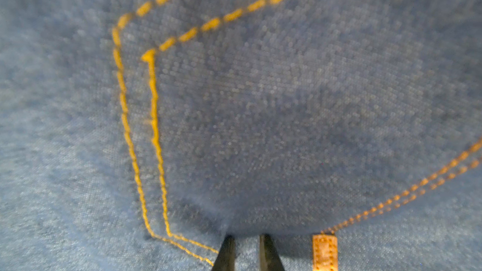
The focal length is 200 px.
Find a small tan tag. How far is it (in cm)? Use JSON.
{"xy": [324, 243], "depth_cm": 9.0}
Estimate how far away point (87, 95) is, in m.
0.065
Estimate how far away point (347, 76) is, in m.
0.059
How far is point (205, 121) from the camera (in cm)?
6.8
